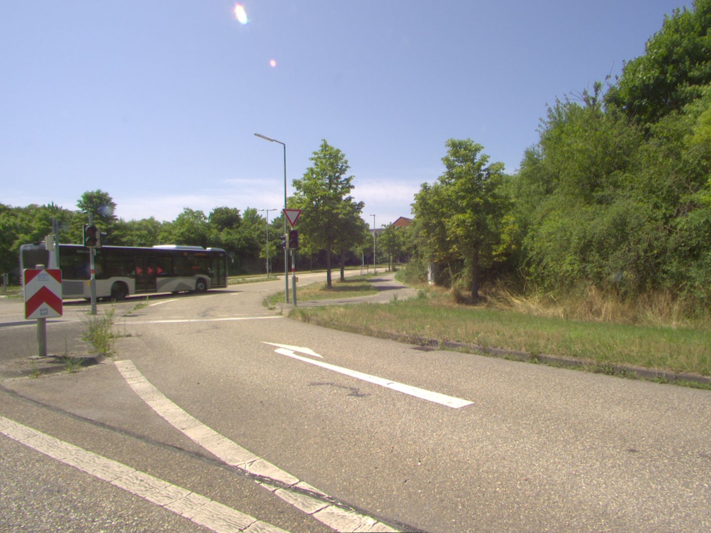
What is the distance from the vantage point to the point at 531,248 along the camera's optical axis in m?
16.1

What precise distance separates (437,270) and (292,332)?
47.1 ft

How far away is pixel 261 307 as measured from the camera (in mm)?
19087

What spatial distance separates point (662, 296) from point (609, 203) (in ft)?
14.8

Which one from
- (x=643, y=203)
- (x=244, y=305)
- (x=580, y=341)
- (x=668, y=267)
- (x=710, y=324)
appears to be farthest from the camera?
(x=244, y=305)

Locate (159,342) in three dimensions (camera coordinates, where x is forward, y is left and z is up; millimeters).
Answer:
(9544, 4184, -1560)

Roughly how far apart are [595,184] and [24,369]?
1752cm

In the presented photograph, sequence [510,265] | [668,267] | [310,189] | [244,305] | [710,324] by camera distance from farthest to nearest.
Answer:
[310,189]
[244,305]
[510,265]
[668,267]
[710,324]

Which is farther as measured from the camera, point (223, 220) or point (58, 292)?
point (223, 220)

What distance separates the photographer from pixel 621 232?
497 inches

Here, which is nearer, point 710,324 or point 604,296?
point 710,324

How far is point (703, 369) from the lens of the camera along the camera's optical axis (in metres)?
5.76

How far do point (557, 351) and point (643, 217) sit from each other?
26.5 feet

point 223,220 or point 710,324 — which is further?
point 223,220

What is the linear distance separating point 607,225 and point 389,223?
44.0 m

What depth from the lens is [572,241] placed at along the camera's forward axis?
15296 millimetres

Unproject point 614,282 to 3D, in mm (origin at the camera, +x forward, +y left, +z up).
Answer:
(12978, -7941, -467)

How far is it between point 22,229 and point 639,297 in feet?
191

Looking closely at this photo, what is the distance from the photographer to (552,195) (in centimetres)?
2283

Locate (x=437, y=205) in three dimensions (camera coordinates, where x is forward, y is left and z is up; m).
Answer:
(17.78, -3.37, 2.40)

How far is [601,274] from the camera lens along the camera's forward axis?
44.2 ft

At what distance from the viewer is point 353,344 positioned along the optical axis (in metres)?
9.19

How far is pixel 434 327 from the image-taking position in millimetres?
10255
